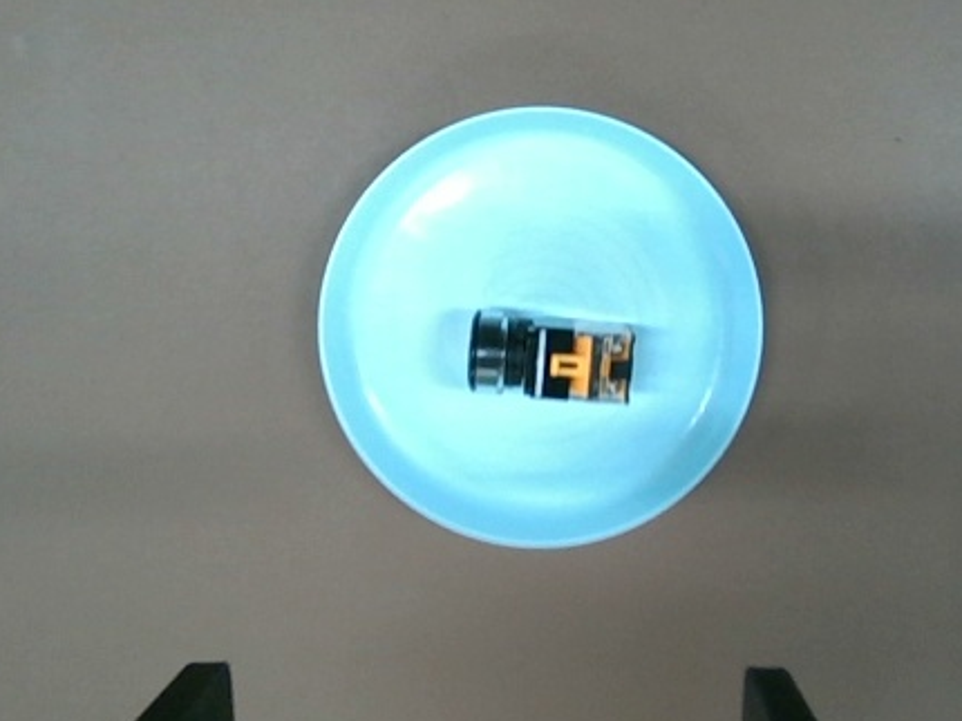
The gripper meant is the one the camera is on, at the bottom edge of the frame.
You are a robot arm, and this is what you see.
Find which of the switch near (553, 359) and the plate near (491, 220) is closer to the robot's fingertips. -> The switch
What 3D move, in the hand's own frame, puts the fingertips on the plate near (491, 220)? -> Left 1.2 cm / up 11.4 cm / forward 21.3 cm
